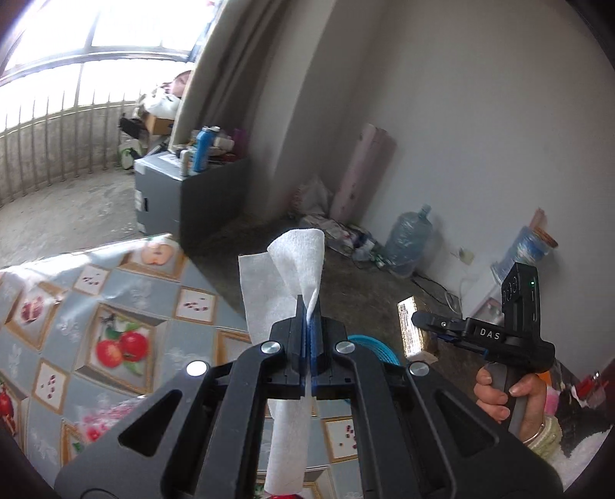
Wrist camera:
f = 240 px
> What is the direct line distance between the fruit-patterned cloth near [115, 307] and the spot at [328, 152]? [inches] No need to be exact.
65in
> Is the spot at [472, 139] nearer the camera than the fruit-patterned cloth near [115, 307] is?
no
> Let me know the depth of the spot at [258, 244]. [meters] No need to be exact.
1.31m
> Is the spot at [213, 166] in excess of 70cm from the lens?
yes
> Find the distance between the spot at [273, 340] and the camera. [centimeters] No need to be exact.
9cm
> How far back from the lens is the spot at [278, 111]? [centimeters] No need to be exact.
118cm
